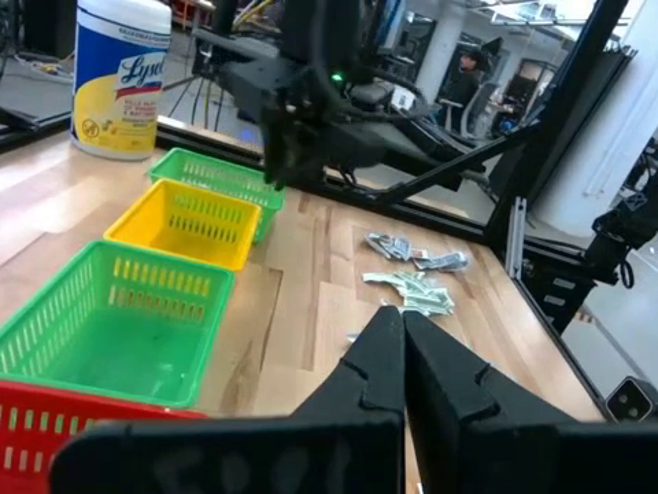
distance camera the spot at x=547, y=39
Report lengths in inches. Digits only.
144.8
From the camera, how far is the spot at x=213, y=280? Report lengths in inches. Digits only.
16.2
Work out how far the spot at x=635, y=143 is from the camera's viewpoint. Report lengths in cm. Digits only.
347.2
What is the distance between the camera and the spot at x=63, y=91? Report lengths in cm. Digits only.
370.4
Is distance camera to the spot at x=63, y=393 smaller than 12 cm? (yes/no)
no
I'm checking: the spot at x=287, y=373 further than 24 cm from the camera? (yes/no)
yes
